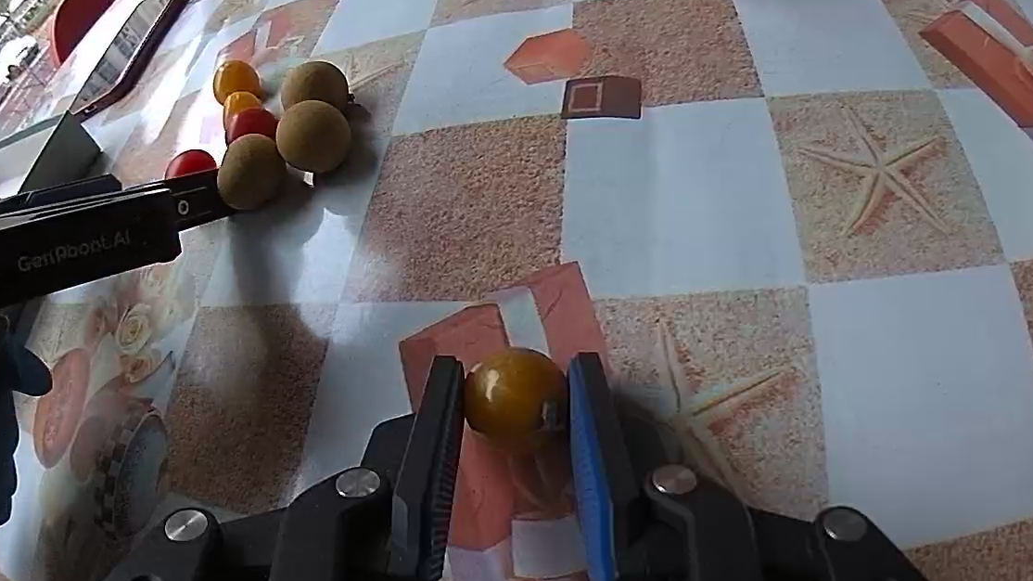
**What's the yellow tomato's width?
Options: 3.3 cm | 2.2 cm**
2.2 cm

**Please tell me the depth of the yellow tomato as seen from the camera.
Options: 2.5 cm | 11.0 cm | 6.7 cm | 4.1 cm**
11.0 cm

